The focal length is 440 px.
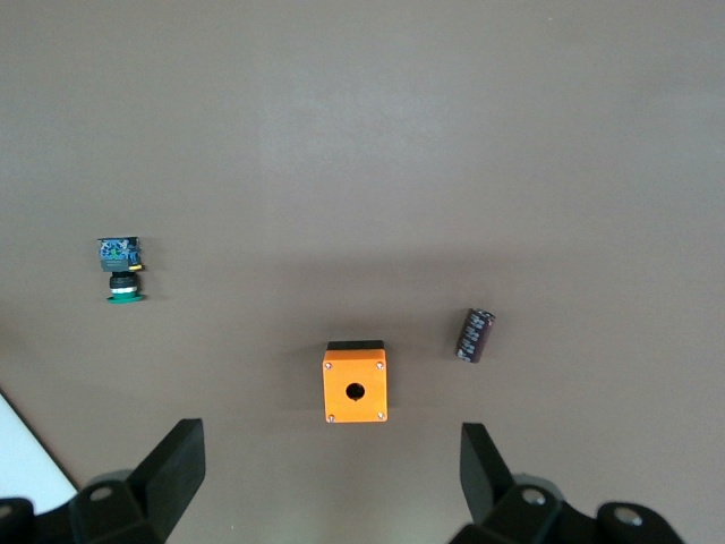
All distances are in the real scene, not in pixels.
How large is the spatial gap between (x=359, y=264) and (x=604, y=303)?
30.9 centimetres

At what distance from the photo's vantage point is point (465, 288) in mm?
541

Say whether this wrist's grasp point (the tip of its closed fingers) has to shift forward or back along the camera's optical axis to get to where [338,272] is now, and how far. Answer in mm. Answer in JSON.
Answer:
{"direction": "forward", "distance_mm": 375}

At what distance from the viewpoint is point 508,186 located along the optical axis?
1.688ft

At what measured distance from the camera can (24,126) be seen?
50.5cm

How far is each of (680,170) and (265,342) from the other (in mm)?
540

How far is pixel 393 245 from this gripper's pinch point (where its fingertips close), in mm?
381

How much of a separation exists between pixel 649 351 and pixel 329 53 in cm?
53.6

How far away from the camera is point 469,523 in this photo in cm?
61.0

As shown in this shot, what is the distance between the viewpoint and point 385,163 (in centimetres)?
51.1

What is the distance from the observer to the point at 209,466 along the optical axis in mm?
596

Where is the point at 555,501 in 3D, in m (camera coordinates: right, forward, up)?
(0.045, 0.102, -0.053)

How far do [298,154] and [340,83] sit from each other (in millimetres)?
93

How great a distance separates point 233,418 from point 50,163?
385mm

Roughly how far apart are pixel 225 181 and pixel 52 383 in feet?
1.177

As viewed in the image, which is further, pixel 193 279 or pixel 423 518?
pixel 423 518

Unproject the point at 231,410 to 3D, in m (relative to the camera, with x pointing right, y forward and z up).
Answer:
(-0.177, 0.578, -0.181)

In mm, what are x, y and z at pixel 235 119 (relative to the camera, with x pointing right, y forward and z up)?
(-150, 502, 177)

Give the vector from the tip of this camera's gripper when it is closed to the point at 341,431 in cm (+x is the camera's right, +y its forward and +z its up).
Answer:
(-2.1, 41.9, -15.0)

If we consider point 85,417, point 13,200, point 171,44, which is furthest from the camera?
point 85,417

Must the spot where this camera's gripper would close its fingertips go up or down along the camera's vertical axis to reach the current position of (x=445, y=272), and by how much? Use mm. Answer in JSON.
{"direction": "up", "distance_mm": 61}

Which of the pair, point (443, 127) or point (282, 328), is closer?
point (443, 127)

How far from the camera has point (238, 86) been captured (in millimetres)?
495

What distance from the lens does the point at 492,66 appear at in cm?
48.7

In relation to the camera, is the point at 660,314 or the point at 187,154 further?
the point at 660,314

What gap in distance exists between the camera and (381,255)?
0.533 meters

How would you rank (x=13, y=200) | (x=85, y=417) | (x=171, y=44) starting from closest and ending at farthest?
(x=171, y=44)
(x=13, y=200)
(x=85, y=417)
